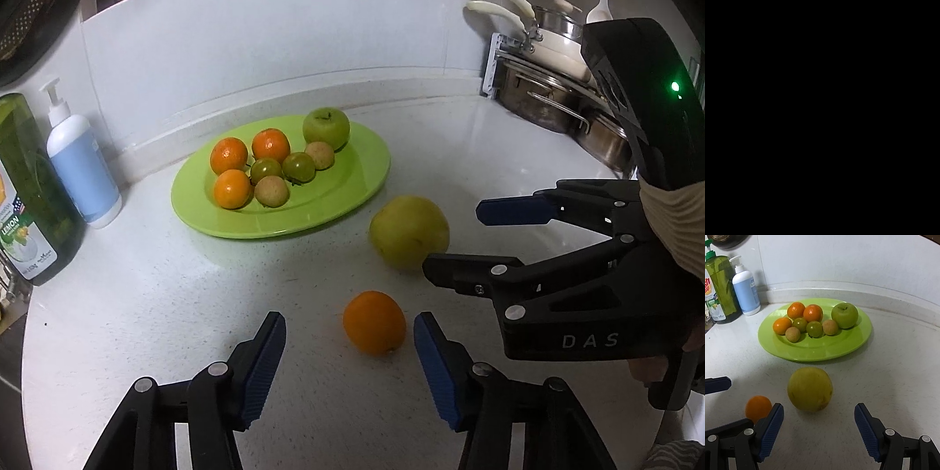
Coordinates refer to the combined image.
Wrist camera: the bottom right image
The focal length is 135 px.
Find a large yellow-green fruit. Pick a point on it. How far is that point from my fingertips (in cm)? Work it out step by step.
Where the fingertips would meet: at (820, 405), depth ≈ 12.9 cm
Large yellow-green fruit: at (810, 389), depth ≈ 12.7 cm
Forward = object depth − fingertip depth = 12.7 − 12.9 = -0.2 cm
Right of the fingertips ≈ -0.9 cm
Down from the fingertips ≈ -1.7 cm
Distance = √(forward² + right² + down²) = √((-0.2)² + (-0.9)² + (-1.7)²) = 1.9 cm
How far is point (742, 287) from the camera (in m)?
0.265
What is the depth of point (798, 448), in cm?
12.8
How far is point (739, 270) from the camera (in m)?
0.236
